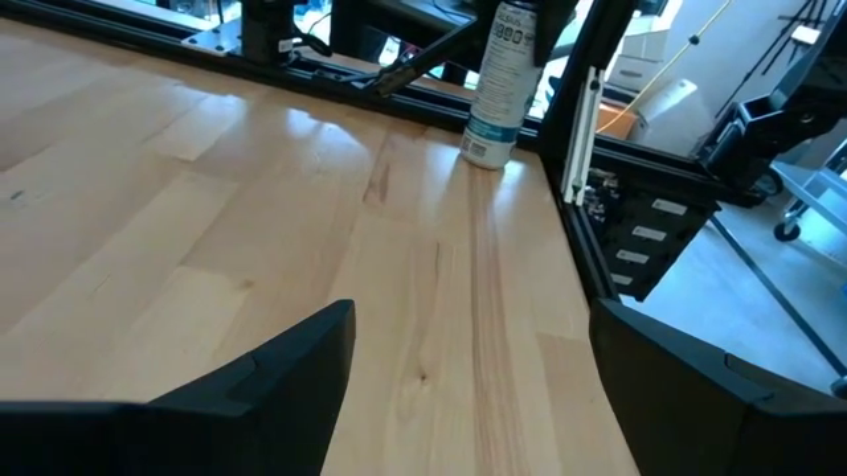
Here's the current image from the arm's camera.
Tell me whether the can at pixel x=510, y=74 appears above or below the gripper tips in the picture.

above

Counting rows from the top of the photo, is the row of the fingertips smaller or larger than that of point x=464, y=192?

larger

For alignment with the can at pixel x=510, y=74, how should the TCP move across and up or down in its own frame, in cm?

right 6.7 cm / up 6.7 cm

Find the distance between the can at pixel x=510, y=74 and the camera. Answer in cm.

40.3 cm

